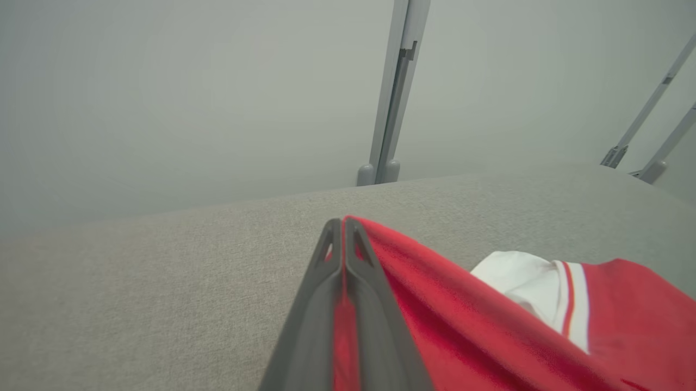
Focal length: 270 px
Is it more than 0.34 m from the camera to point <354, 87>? Yes
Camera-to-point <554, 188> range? About 0.383 m from the camera.
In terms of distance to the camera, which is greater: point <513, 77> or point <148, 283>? I'd go with point <513, 77>.
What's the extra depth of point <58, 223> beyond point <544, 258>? Approximately 0.215 m.
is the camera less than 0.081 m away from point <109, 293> No
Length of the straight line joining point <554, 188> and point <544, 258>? 0.193 m or so.
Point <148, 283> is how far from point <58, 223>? It comes to 0.463 m.
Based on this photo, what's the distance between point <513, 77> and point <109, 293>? Roughly 0.822 m.
